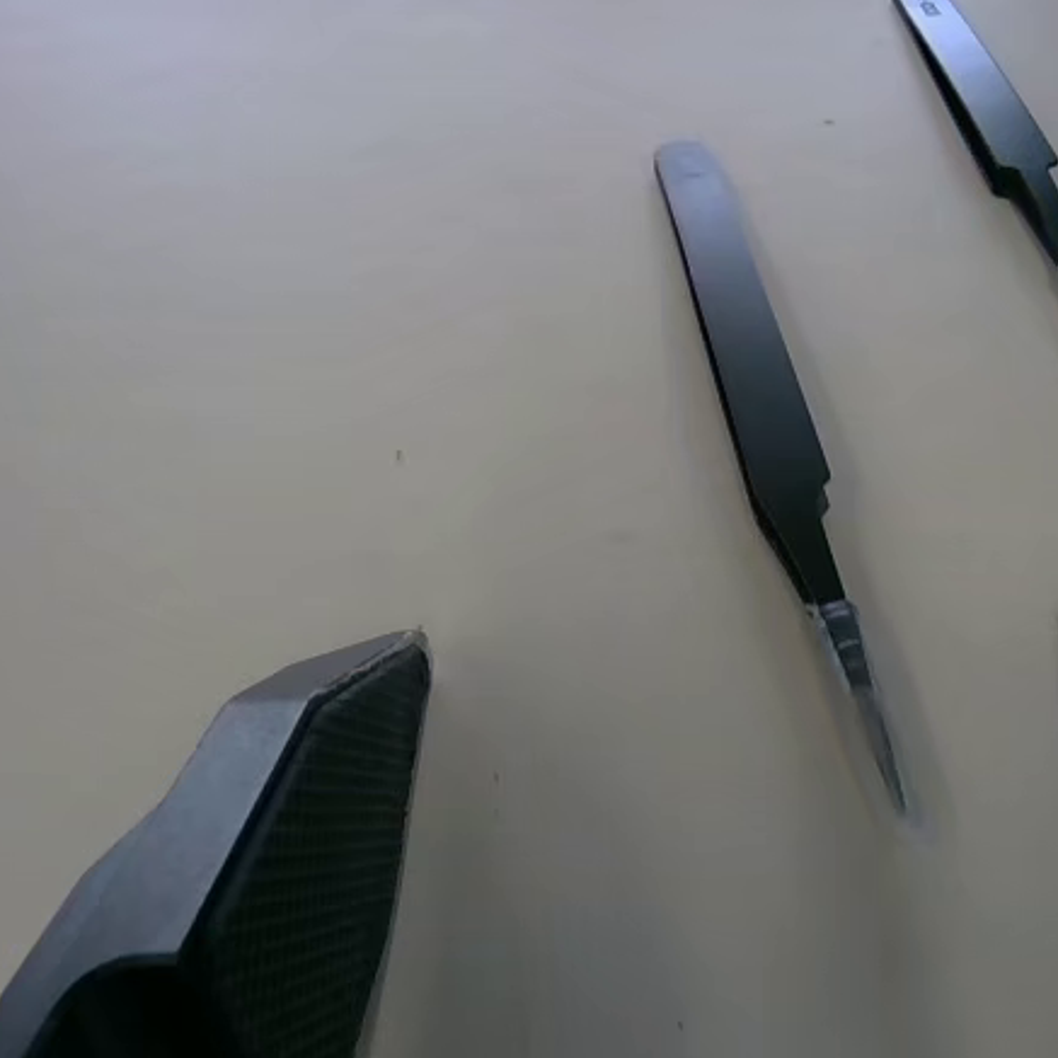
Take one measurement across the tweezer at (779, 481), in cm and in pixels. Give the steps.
Real span ≈ 1.0 cm
Opposite edges: (747, 493), (827, 466)
Span in the image = √((827 − 747)² + (493 − 466)²) = 84 px
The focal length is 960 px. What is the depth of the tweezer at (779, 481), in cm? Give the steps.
Depth = focal length × real span ÷ span in the image = 960 × 1.0 ÷ 84 = 11.4 cm
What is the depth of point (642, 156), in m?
0.146
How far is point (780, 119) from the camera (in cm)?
15.3
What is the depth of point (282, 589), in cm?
10.7
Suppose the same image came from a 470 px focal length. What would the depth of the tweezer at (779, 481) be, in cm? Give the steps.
Depth = focal length × real span ÷ span in the image = 470 × 1.0 ÷ 84 = 5.6 cm
